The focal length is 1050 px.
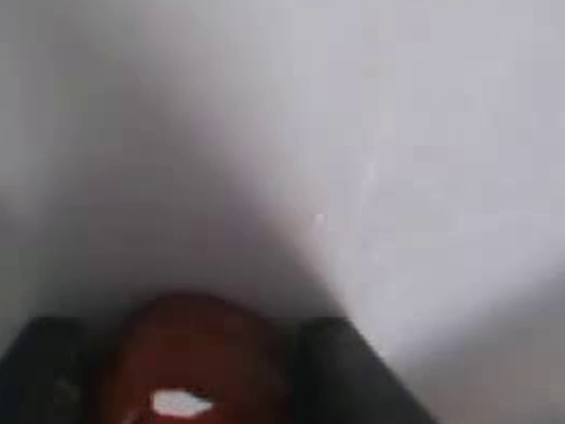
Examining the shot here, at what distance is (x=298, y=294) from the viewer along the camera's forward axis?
4.48 inches

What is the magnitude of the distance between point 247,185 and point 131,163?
12mm

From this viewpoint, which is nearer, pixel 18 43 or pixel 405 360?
pixel 18 43

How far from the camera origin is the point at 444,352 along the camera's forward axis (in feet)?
0.391

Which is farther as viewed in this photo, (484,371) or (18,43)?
(484,371)

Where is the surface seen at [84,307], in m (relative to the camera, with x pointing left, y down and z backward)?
(0.021, 0.010, -0.113)

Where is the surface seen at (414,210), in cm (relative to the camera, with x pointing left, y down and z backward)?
(-1.3, 0.0, -10.8)

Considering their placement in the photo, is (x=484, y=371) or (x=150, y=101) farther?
(x=484, y=371)

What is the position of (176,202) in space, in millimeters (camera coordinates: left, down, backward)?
(11, -1, -106)

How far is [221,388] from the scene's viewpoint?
109mm

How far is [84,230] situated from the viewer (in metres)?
0.108

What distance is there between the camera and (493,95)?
101 mm

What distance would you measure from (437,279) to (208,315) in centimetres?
2.4

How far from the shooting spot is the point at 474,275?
4.46 inches

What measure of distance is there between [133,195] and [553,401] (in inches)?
2.00

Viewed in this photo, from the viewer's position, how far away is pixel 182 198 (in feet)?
0.348

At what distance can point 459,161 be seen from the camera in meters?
0.105

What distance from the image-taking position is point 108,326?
115mm
